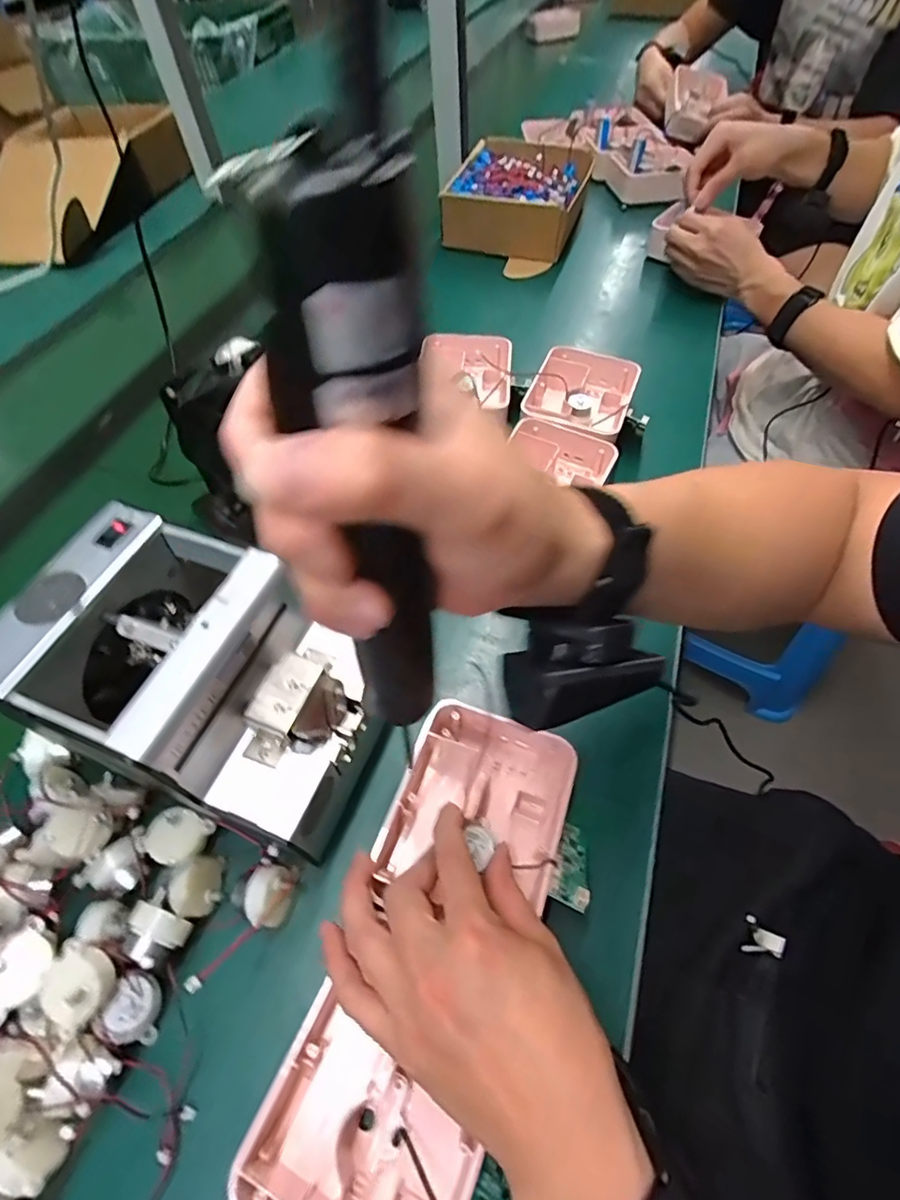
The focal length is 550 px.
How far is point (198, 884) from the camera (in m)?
0.320
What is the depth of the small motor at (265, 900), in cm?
33.2
